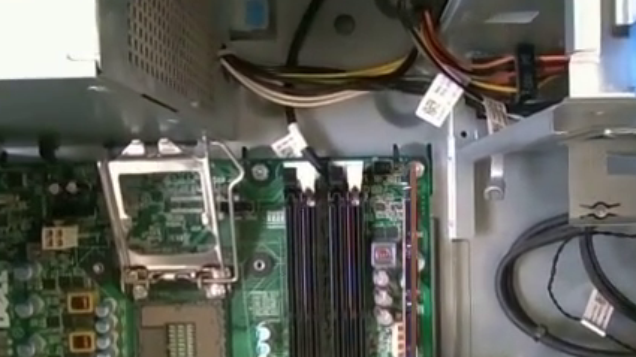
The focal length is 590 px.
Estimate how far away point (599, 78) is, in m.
0.133
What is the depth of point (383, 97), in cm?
28.5
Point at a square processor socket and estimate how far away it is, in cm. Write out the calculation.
Location: (181, 336)
Edges: (138, 345), (225, 345)
Size in pixels = 225 - 138 = 87 px
True size: about 4.0 cm
Distance = focal length * true size / size in pixels = 590 * 4.0 / 87 = 27.1 cm
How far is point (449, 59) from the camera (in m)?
0.242
